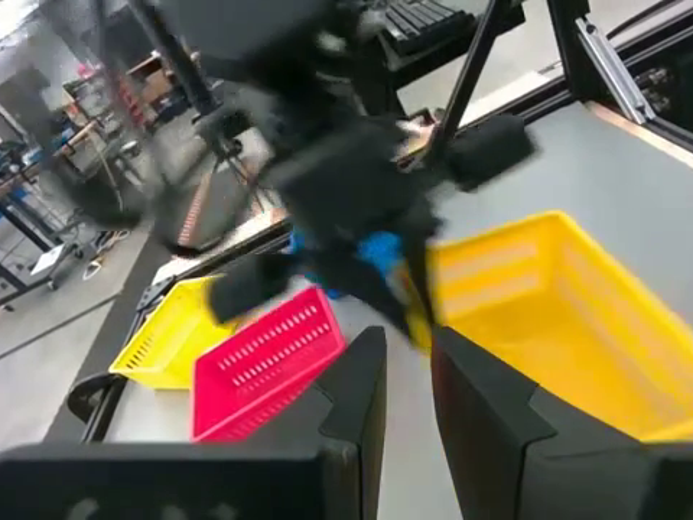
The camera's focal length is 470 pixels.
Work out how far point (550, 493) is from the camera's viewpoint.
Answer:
Seen from the camera, point (550, 493) lies at a depth of 51 millimeters.
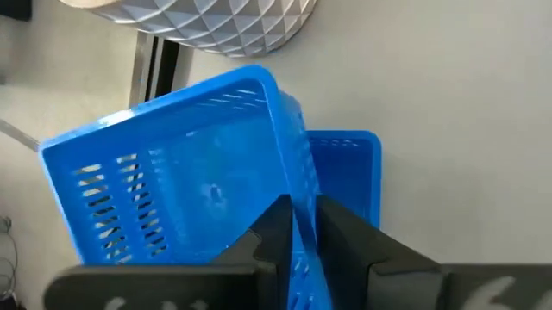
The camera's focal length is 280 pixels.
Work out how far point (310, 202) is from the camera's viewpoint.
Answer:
Seen from the camera, point (310, 202) lies at a depth of 99 millimeters.
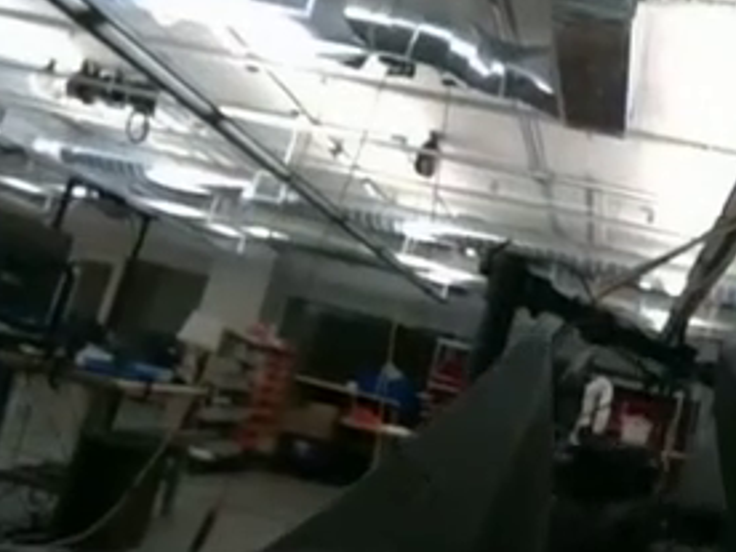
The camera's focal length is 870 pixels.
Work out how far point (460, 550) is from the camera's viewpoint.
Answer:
Seen from the camera, point (460, 550) lies at a depth of 59 millimeters.
